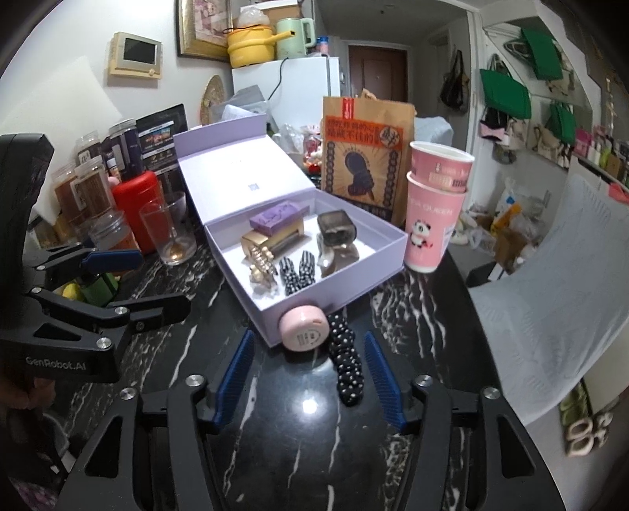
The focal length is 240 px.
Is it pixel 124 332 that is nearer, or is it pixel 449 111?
pixel 124 332

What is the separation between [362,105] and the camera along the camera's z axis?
0.31 meters

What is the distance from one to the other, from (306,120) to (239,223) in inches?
33.40

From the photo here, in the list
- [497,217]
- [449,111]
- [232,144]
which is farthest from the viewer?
[449,111]

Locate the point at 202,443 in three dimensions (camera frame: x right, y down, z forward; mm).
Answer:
(-32, 51, 52)

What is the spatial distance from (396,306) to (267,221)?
217 mm

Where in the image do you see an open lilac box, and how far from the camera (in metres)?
[387,230], 0.337 metres

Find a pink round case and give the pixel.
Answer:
(305,328)

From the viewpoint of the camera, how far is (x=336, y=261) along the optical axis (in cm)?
35.5

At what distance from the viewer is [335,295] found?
0.892 ft

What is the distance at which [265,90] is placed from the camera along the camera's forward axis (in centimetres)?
88.5

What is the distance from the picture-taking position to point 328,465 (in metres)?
0.15

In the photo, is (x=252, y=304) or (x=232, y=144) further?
(x=232, y=144)

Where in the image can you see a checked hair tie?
(304, 280)

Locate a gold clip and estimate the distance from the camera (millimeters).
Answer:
(262, 271), 301 millimeters

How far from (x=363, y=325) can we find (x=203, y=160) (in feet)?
1.44

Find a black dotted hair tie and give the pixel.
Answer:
[348, 364]

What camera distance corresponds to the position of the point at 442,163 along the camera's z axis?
22.4 cm

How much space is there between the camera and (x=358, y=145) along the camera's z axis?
35.5cm

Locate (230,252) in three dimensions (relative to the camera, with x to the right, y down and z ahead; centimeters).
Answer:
(-13.2, -2.6, 39.0)

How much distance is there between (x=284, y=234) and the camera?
37.1 centimetres

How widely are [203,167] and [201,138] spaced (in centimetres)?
8.0
